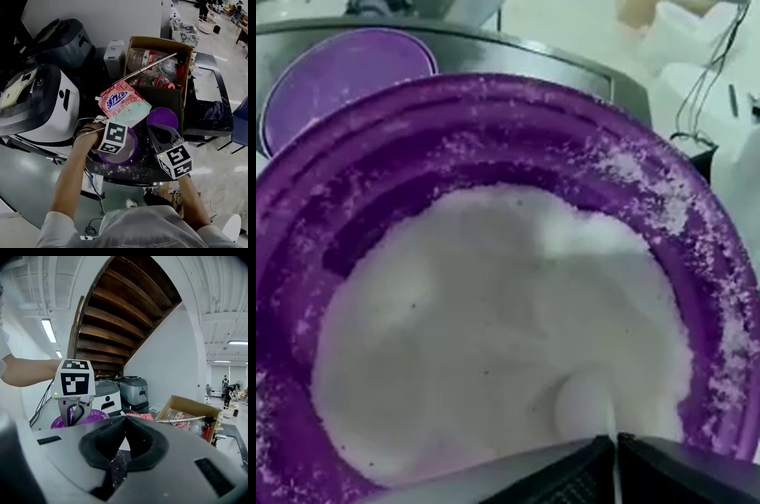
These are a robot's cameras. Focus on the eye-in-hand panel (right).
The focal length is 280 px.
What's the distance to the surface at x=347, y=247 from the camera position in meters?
0.105 meters
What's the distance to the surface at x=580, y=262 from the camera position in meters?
0.122 meters
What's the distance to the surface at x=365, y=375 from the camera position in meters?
0.116 meters
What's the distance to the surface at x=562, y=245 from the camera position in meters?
0.123 meters
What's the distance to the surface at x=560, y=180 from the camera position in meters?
0.108 meters
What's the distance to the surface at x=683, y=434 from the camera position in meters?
0.085 meters
